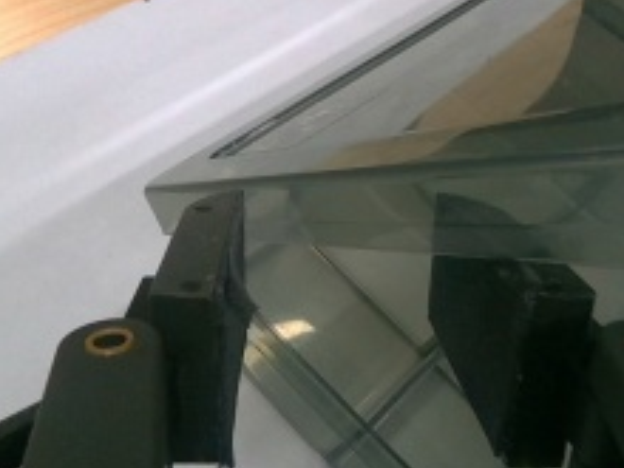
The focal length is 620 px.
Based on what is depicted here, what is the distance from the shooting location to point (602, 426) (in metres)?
0.073

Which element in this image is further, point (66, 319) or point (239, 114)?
point (239, 114)

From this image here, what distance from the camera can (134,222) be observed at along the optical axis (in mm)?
196

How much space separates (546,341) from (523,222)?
0.015 metres

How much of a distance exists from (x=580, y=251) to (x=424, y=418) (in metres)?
0.118

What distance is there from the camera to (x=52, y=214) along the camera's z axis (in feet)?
0.627

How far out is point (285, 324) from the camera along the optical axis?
188 millimetres

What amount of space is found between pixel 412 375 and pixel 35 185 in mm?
134

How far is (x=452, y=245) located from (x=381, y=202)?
0.013 metres

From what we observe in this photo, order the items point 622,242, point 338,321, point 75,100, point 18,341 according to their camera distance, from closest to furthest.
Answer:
point 622,242 < point 18,341 < point 338,321 < point 75,100

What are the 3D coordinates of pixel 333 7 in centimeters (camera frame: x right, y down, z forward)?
(0.9, -10.0, 27.3)

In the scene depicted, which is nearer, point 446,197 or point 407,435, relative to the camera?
point 446,197

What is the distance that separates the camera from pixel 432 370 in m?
0.190

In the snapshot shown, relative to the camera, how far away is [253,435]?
17.0 centimetres

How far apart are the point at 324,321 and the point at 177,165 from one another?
0.229 feet

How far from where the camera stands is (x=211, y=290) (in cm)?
7.9

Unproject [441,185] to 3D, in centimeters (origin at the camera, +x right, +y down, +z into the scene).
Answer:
(1.8, -0.7, 8.6)

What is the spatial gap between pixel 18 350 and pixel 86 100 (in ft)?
0.310

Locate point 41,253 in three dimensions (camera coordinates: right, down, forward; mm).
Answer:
(-83, 6, 183)

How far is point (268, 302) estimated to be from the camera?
0.191 m

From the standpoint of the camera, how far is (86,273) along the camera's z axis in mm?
183

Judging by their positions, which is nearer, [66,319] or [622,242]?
[622,242]

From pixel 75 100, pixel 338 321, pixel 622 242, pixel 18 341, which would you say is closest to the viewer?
pixel 622 242
